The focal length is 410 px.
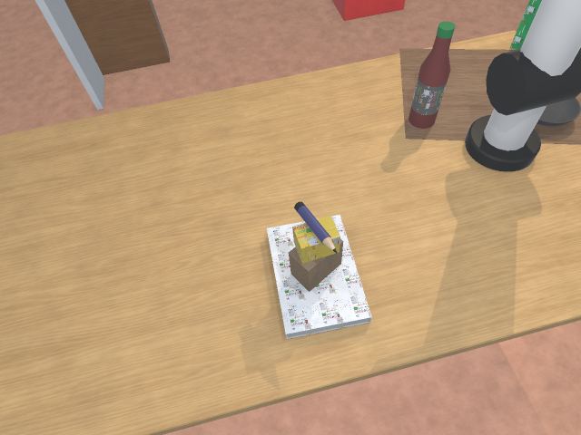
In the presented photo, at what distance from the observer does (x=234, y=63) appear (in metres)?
2.387

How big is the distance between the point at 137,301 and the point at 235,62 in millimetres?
1954

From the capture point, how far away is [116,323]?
0.722 metres

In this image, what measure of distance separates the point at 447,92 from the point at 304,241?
632mm

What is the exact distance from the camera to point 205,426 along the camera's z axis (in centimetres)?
131.7

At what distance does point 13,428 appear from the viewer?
0.635 meters

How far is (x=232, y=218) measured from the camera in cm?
83.3

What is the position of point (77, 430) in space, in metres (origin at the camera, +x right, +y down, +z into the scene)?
(-0.323, 0.325, 0.628)

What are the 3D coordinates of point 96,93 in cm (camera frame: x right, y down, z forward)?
(-101.6, -64.9, 216.5)

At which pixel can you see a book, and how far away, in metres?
(326,297), 0.700 metres

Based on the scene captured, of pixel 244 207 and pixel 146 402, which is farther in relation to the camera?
pixel 244 207

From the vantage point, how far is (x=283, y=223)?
0.820m

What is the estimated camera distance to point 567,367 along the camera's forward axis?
4.438 feet

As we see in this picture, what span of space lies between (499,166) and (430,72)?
0.779ft

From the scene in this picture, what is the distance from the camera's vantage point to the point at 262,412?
1330 millimetres

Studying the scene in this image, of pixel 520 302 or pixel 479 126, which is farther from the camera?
pixel 479 126

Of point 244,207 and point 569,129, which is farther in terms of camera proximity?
point 569,129

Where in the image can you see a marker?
(314, 225)

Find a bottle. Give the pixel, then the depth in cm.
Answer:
(432, 79), 83.6 cm

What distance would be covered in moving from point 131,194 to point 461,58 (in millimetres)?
891

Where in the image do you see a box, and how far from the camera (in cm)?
(311, 243), 61.4 cm
